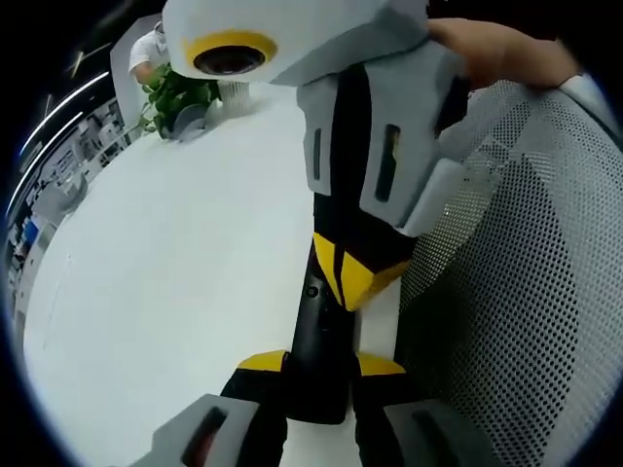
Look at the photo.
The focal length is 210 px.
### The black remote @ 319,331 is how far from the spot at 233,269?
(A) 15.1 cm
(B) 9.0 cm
(B)

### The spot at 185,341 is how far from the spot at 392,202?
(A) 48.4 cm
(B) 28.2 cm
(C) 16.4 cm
(C)

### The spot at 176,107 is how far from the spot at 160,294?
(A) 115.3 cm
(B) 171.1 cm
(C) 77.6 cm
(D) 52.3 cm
(D)

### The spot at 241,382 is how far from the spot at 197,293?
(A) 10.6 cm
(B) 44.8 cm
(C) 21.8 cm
(A)

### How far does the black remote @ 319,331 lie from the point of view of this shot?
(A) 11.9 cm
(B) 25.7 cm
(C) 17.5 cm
(A)

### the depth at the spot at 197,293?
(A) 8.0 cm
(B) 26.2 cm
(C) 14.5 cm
(C)

